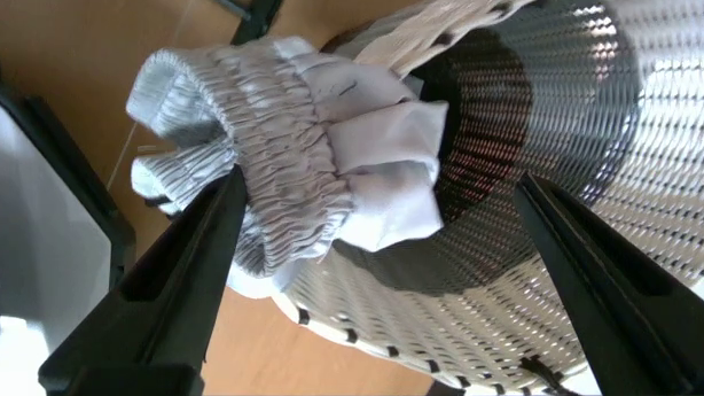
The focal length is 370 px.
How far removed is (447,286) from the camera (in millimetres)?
437

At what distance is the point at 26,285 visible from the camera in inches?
13.48

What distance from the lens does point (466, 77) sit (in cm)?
65.9

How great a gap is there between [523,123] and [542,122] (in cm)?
3.4

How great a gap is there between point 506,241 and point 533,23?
283mm

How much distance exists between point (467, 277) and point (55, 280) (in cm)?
44.0

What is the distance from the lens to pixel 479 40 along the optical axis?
0.56 m

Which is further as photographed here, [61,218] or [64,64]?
[64,64]

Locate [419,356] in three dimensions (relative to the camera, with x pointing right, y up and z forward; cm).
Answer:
(4.7, -11.0, 25.7)

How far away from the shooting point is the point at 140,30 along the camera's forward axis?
19.41 inches

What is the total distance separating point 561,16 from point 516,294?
0.33 metres

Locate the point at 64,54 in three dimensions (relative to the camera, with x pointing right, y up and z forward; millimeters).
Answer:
(-370, 185, 476)

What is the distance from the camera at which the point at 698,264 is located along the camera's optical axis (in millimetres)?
350

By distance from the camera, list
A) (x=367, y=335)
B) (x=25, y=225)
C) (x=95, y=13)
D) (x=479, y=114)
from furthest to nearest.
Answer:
(x=479, y=114) → (x=95, y=13) → (x=25, y=225) → (x=367, y=335)

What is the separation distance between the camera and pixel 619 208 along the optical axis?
451 millimetres

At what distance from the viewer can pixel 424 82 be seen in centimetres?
65.9

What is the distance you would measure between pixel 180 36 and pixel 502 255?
525 millimetres

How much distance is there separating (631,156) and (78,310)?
0.66 metres

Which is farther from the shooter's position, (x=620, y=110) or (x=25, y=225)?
(x=620, y=110)

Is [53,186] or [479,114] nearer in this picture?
[53,186]

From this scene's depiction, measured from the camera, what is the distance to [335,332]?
0.23m

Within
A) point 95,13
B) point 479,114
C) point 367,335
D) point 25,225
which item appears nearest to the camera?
point 367,335

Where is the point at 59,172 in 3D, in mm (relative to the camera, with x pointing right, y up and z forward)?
(-250, 22, 316)
